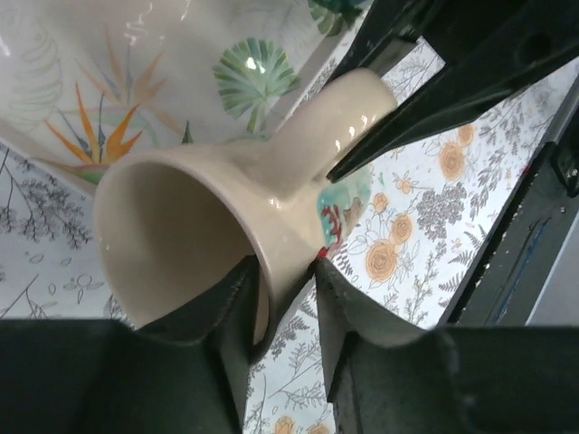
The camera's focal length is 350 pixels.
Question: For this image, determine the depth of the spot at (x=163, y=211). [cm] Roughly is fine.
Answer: 18 centimeters

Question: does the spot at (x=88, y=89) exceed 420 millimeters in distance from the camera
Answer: no

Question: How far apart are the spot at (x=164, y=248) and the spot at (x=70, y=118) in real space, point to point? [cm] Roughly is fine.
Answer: 11 centimeters

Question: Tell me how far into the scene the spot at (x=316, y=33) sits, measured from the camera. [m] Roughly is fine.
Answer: 0.30 meters

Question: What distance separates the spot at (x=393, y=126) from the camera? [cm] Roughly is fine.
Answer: 12 centimeters

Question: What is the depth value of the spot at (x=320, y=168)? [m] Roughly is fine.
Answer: 0.11 meters

